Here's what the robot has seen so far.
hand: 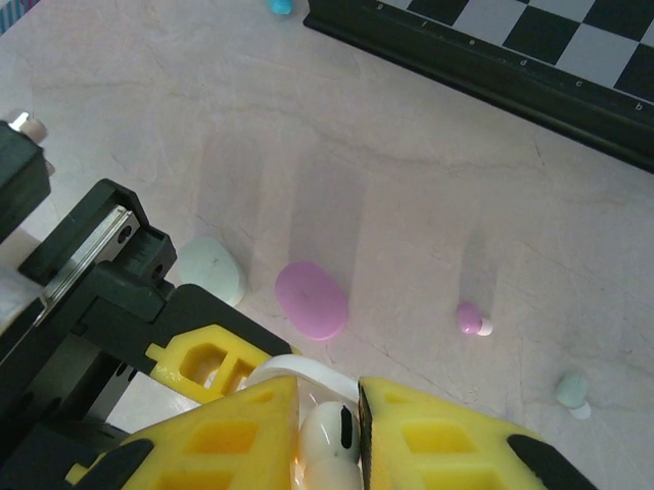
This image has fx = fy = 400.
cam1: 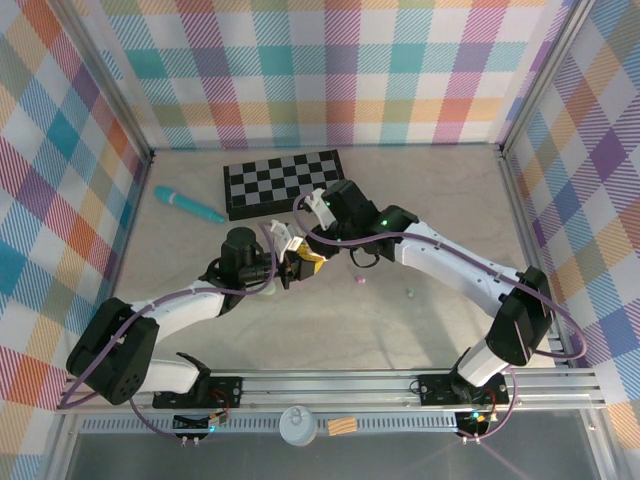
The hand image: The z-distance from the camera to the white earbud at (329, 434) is 3 inches.
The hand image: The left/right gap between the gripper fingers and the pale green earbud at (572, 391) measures 6 inches right.
